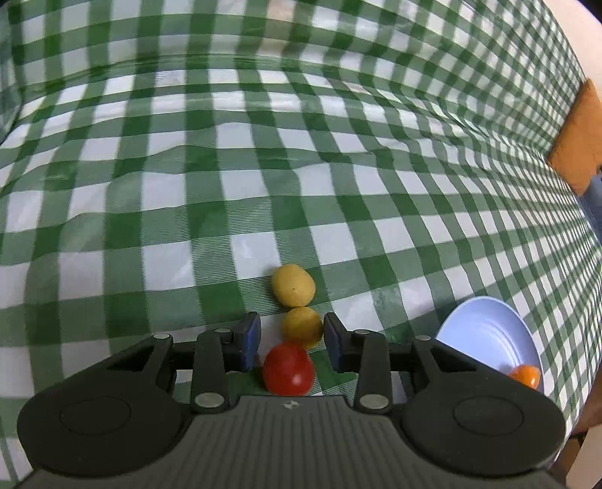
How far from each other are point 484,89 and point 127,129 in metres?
0.626

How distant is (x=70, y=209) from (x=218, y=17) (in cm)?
26.1

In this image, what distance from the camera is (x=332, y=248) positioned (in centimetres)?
21.1

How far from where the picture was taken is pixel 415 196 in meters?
0.269

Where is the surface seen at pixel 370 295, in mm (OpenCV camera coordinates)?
(57, 33, 203)

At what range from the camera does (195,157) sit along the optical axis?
0.683 feet

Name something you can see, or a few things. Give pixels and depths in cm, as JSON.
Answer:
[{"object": "red tomato", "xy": [289, 369], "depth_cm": 13.3}, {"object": "plate", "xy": [485, 331], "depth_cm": 21.1}, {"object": "cloth", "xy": [263, 169], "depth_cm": 22.2}, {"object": "yellow fruit", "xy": [303, 327], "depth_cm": 15.5}]

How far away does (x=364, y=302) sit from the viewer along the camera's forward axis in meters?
0.199

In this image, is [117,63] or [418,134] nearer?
[117,63]

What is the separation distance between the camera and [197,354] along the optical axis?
8.1 cm

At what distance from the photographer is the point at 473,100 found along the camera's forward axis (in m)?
0.428

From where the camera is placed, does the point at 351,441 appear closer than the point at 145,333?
Yes

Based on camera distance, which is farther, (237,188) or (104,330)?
(237,188)

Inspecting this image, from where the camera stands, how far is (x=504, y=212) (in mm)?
331

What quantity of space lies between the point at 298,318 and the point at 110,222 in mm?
140

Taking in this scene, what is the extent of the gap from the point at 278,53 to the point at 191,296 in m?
0.315

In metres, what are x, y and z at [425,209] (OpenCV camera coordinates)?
(0.136, -0.043, 0.264)

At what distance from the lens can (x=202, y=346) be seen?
0.086 m
